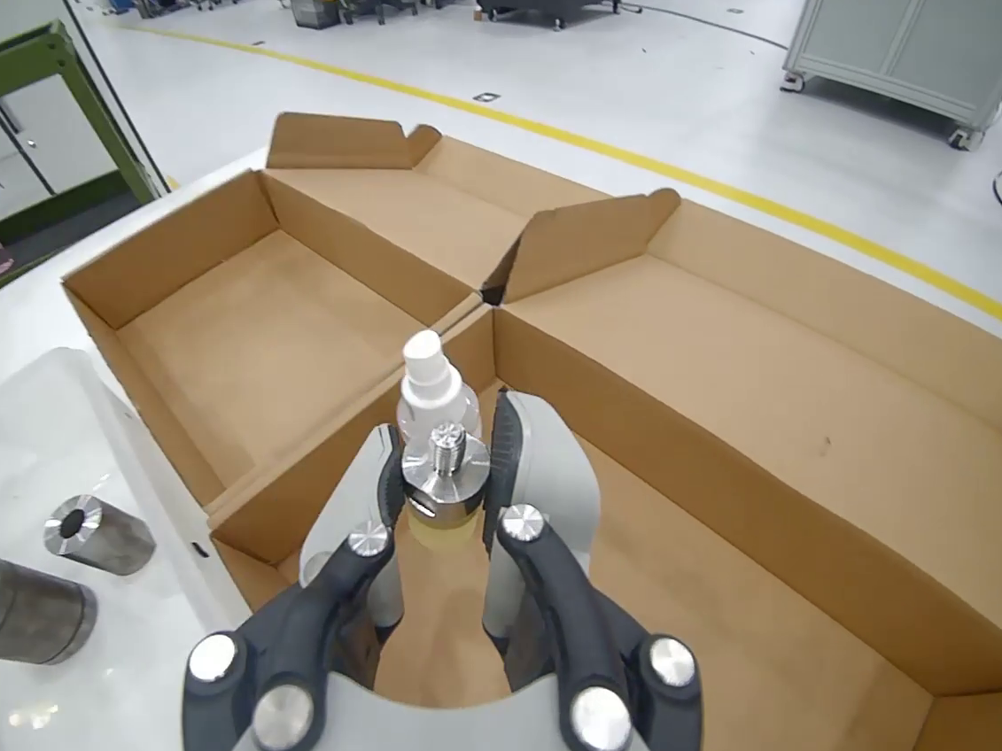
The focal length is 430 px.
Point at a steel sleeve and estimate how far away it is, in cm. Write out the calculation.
Pixel: (101, 536)
Edge pixels: (90, 566), (110, 504)
Apparent size = sqrt((110 - 90)**2 + (566 - 504)**2) = 65 px
Actual size ~ 4.0 cm
Distance = focal length * actual size / apparent size = 430 * 4.0 / 65 = 26.5 cm
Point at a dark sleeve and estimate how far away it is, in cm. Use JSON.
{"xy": [5, 607], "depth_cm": 20.9}
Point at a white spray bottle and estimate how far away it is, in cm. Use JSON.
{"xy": [433, 391], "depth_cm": 17.4}
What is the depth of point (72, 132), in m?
1.424
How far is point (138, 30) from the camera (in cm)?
399.3
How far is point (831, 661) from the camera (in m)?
0.202
